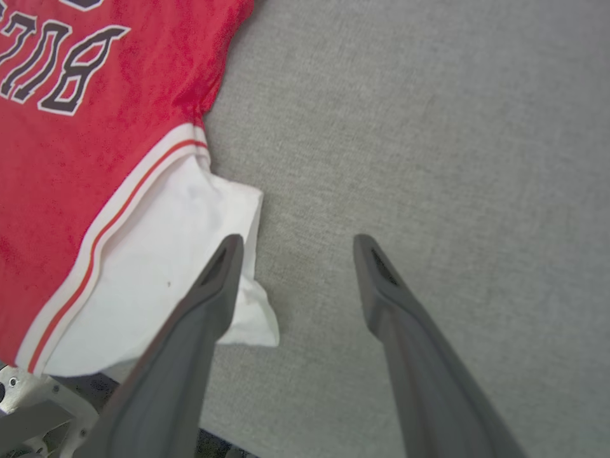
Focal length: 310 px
Where along the depth axis is point column 134, row 220, counting from the camera? Tell me briefly.
0.169 meters or so.

Where along the depth axis is point column 454, row 53, counting from the camera? Tell me briefly.
0.178 meters or so.

Where along the depth axis is point column 265, row 430, counting from the camera? Tell me briefly.
0.158 meters or so.

Where along the depth axis is point column 178, row 373, counting from the camera? Tell me briefly.
0.066 meters or so.

Where along the depth axis is point column 507, row 69, counting from the camera? Tell me briefly.
0.176 meters or so.

Where along the depth axis is point column 474, row 291, counting from the camera? Tell me briefly.
0.159 meters or so.

How far into the scene is point column 104, row 193, counting from the camera? Tell me briefly.
About 0.171 meters from the camera.

Judging from the image, how far is point column 474, row 291 from point column 454, row 53? Tell me briefly.
0.134 meters or so.

